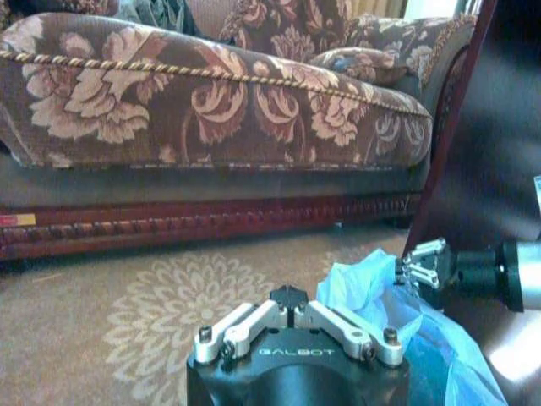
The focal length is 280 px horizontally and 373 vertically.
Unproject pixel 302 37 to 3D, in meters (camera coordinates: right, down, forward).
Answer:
(0.138, -0.638, 1.386)

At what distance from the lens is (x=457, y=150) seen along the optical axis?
2.032 ft

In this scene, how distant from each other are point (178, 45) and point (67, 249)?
0.433 m

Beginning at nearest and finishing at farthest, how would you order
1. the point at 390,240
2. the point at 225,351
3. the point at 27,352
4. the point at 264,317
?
the point at 225,351, the point at 264,317, the point at 27,352, the point at 390,240

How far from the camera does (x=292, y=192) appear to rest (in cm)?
91.8

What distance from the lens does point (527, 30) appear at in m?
0.542

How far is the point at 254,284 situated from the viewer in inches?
31.93

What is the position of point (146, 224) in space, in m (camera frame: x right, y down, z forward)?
(-0.328, 0.035, 0.702)

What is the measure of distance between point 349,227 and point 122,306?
3.008ft

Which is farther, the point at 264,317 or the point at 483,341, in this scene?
the point at 483,341

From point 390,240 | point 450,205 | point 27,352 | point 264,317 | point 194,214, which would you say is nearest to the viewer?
point 264,317

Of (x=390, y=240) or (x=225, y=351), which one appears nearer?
(x=225, y=351)

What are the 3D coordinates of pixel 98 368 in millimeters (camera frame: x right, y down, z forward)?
(-344, 237, 532)

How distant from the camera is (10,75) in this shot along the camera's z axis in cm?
45.7

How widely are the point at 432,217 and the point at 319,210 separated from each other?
39.6 centimetres

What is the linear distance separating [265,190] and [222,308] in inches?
11.67

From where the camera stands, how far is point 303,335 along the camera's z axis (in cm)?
14.0

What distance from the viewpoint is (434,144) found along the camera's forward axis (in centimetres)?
121.8

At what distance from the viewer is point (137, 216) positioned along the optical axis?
68.5cm

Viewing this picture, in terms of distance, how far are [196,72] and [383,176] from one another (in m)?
0.813

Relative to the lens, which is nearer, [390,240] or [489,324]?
[489,324]

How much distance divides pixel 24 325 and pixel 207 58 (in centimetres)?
57.4

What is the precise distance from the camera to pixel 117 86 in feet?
1.731
